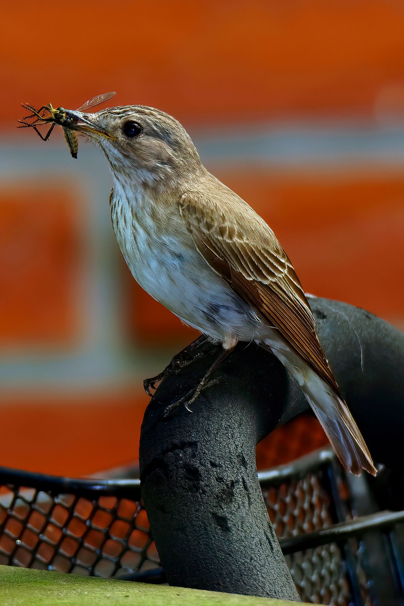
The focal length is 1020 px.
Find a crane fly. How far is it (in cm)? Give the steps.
Pixel: (59, 119)
Edges: (17, 127), (114, 94)
Size in the image = sqrt((114 - 17)^2 + (127 - 94)^2) = 102 px
Physical size ≈ 2.9 cm
Distance = focal length * physical size / size in the image = 1020 * 2.9 / 102 = 29.0 cm
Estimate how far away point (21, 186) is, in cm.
39.2
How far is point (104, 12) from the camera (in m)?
0.390
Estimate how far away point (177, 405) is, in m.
0.222
